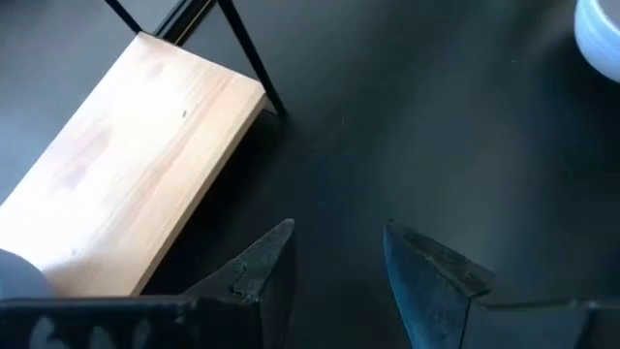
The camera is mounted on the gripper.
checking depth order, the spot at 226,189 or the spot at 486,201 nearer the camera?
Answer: spot at 486,201
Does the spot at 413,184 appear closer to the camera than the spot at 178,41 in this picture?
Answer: yes
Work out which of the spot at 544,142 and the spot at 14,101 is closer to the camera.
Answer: spot at 544,142
